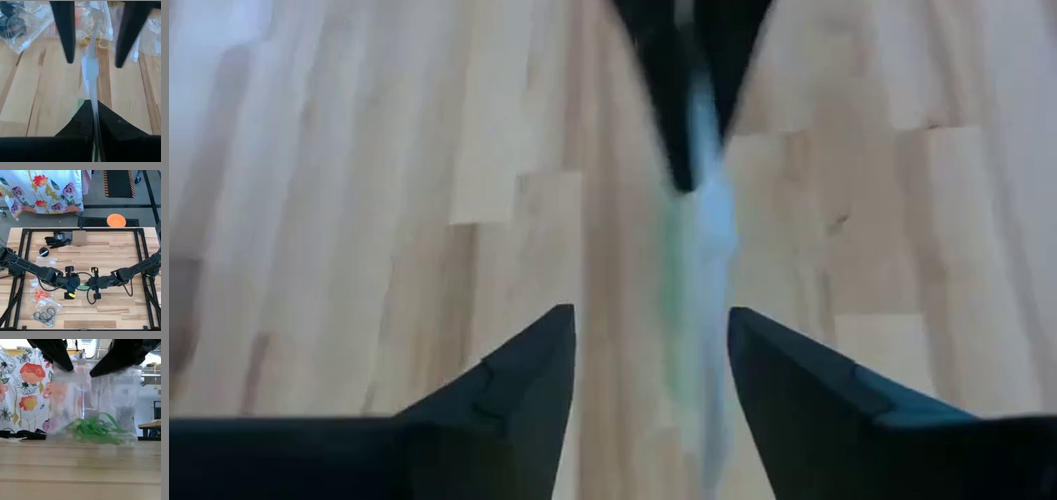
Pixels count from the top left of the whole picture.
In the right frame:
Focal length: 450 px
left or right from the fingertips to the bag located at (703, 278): right
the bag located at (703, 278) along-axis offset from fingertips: 136 millimetres
